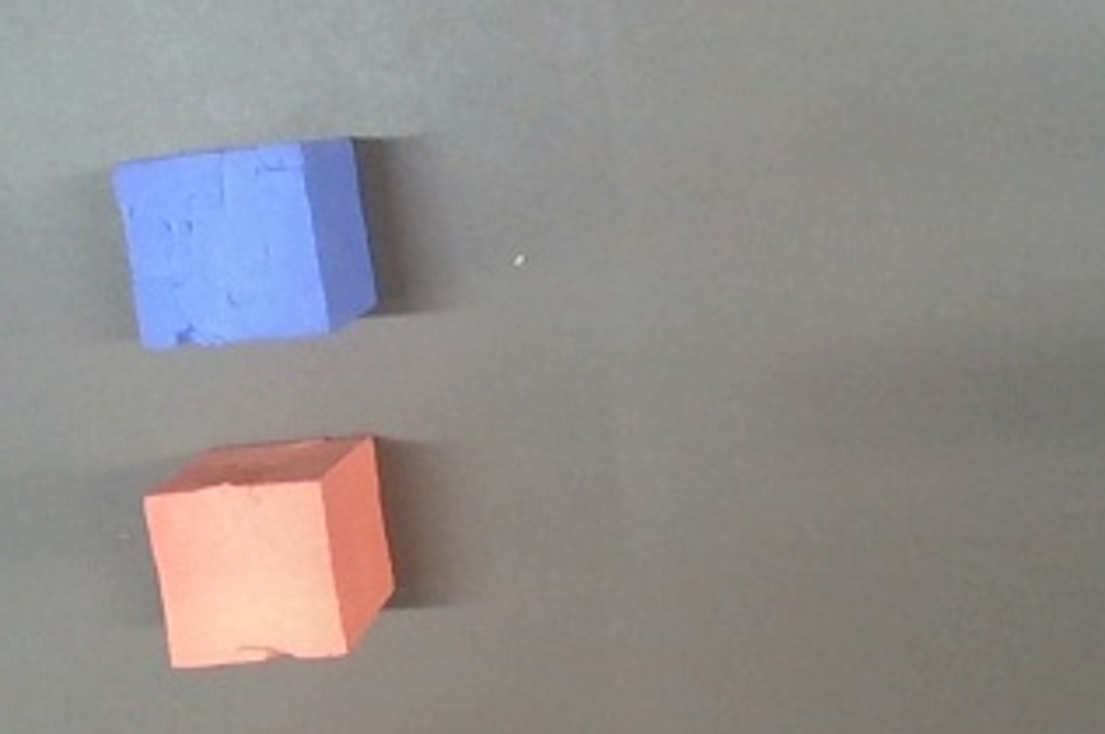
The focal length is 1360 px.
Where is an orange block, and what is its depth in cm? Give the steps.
Location: (271, 543)
Endpoints: (159, 567), (388, 539)
Size in the image = sqrt((388 - 159)^2 + (567 - 539)^2) = 231 px
Actual size: about 8.0 cm
Depth = focal length * actual size / size in the image = 1360 * 8.0 / 231 = 47.1 cm
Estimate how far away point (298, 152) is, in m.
0.41
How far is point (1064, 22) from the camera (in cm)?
43.1
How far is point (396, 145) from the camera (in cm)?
46.3
